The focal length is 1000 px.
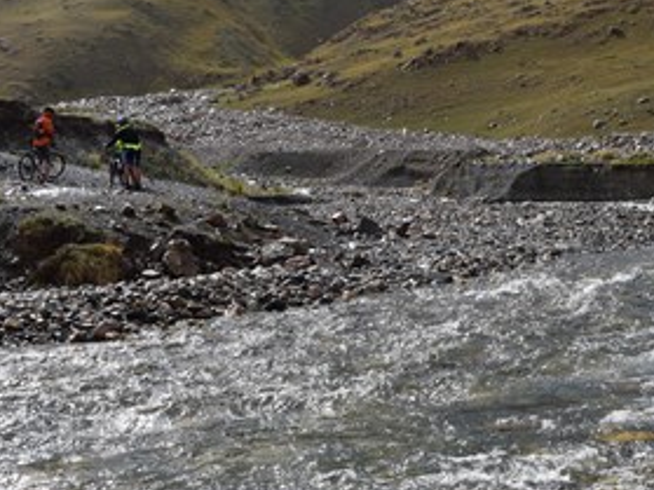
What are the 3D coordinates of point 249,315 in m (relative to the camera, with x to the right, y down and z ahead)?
(-1.83, 1.67, 24.07)

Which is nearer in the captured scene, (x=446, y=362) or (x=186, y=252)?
(x=446, y=362)

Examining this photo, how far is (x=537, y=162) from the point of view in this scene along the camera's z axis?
5046 cm

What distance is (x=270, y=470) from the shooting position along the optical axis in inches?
551

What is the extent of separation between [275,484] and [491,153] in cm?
4565

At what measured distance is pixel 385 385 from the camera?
18.0m

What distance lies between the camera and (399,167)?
61763 mm

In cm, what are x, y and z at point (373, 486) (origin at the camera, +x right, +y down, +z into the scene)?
(62, 312, 1306)

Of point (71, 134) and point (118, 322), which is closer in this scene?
point (118, 322)

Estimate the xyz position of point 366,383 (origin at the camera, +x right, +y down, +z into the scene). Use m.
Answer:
(0.73, 2.50, 18.19)

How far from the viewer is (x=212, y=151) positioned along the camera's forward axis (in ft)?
261

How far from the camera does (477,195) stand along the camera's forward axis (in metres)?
51.1

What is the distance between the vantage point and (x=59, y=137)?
46.6 m

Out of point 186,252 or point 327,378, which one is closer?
point 327,378

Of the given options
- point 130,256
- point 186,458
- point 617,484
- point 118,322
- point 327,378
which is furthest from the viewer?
point 130,256

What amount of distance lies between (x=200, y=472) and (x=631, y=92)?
62680 mm

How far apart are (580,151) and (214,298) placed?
3688cm

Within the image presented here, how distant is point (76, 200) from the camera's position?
99.3 ft

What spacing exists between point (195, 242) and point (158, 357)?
30.6ft

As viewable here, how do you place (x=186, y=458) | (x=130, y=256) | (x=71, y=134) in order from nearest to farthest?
(x=186, y=458), (x=130, y=256), (x=71, y=134)

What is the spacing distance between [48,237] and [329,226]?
11.4 meters

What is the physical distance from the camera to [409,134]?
77668mm

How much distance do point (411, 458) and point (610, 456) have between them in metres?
2.72
